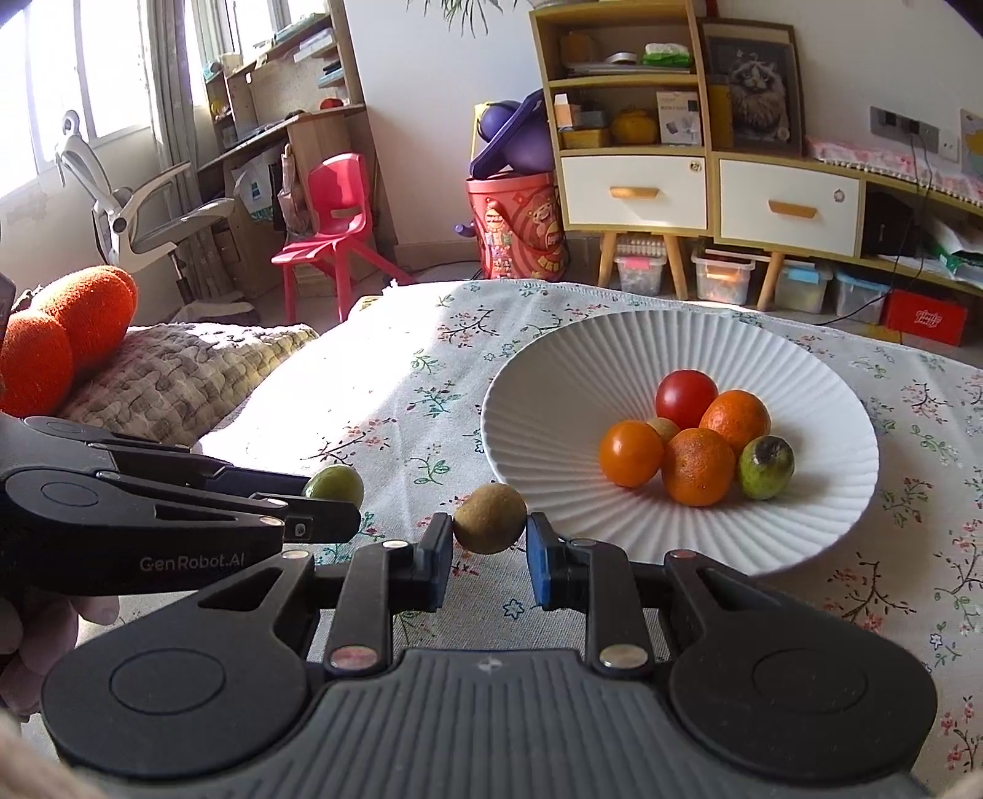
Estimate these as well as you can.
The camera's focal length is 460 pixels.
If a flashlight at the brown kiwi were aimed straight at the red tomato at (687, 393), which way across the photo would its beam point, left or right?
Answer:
right
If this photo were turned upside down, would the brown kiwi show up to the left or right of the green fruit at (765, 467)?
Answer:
right
